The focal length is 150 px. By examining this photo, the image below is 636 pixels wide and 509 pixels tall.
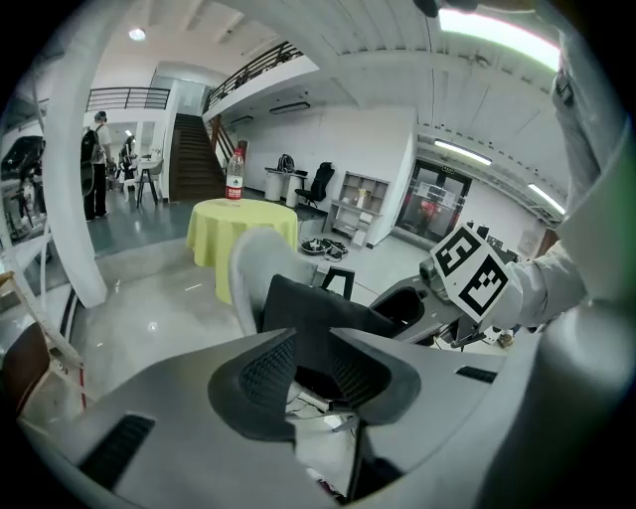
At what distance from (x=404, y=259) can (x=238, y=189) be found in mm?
3101

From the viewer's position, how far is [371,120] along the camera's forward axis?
2185 mm

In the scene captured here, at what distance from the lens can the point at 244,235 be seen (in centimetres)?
30.2

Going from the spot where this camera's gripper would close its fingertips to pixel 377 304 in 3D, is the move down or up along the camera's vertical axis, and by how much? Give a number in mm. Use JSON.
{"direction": "down", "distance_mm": 32}

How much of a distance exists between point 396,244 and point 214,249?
4.02m

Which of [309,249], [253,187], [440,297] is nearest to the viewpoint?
[440,297]

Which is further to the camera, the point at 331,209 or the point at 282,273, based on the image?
the point at 331,209

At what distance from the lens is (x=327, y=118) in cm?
263.3

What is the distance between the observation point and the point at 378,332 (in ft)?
0.59

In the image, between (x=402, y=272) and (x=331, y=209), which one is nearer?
(x=402, y=272)

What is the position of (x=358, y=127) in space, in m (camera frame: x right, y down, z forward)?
(0.843, -2.498, 2.365)

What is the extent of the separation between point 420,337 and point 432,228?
17.993 ft

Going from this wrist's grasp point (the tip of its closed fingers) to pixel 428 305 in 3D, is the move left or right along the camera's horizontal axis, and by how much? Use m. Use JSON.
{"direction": "right", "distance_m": 0.131}

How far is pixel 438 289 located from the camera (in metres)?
0.15

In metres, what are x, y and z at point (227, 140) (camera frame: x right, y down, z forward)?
(-2.260, -2.927, 2.958)

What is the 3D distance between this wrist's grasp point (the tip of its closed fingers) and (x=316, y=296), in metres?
0.10

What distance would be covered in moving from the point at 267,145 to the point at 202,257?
4.58 meters

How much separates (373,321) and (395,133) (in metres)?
3.22

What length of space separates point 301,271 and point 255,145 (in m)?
5.33

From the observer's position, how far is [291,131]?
321.0cm

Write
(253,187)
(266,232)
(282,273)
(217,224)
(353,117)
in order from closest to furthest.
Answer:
(266,232)
(282,273)
(217,224)
(353,117)
(253,187)

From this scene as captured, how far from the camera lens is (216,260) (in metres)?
0.62

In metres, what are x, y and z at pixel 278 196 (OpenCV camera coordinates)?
(-0.933, -1.491, 3.625)

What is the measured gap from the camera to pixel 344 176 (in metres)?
2.79

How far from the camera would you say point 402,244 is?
154.29 inches

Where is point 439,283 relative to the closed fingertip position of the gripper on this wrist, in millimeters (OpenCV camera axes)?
(145, -17, 42)

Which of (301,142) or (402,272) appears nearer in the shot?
(402,272)
